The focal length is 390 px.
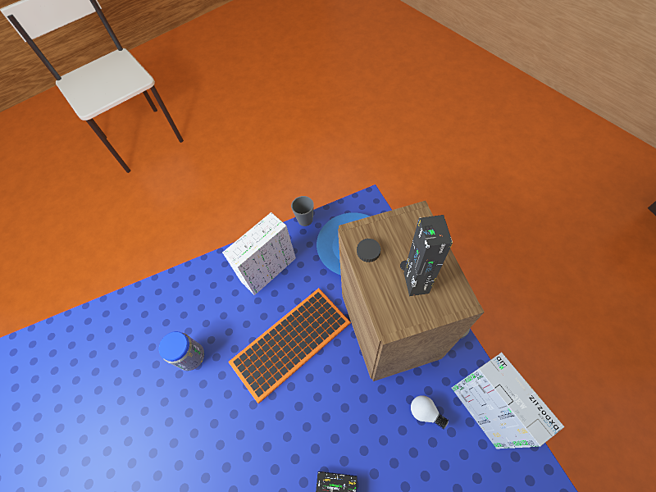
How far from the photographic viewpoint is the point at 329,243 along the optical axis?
44.49 inches

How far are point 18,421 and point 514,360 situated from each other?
1.80 meters

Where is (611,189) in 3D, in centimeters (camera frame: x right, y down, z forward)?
(159.2, -32.0, 216.7)

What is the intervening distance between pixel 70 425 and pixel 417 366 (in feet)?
2.81

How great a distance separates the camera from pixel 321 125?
253.0 cm

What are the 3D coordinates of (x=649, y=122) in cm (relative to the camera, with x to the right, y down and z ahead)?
(186.0, -71.5, 223.4)

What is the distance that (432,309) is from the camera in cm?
65.9

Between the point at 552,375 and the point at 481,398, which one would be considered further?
the point at 552,375

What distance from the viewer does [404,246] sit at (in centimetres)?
72.0

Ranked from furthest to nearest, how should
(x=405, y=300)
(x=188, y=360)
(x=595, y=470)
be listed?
1. (x=595, y=470)
2. (x=188, y=360)
3. (x=405, y=300)

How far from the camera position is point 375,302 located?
0.67 m

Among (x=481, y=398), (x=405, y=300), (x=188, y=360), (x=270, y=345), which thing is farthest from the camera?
(x=270, y=345)

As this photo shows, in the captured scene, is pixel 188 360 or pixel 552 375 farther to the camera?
pixel 552 375

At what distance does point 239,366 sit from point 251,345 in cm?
5.9

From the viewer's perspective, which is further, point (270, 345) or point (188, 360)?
point (270, 345)

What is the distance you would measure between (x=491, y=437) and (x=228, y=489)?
23.38 inches

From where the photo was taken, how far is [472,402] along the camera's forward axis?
84.7 centimetres

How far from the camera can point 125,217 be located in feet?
7.41

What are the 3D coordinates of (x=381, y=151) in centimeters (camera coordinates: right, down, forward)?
(33.3, -58.8, 239.3)

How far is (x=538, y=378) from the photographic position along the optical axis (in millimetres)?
1712

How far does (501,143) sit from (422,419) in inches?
78.96

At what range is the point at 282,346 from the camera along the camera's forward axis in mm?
983

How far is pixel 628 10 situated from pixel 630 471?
220.3 centimetres
